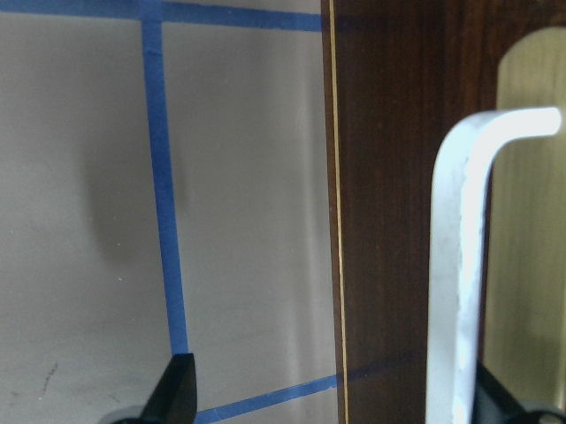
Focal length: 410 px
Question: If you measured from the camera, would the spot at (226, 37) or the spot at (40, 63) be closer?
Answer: the spot at (40, 63)

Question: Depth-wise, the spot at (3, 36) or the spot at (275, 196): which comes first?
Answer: the spot at (3, 36)

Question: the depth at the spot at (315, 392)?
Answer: about 29.2 cm

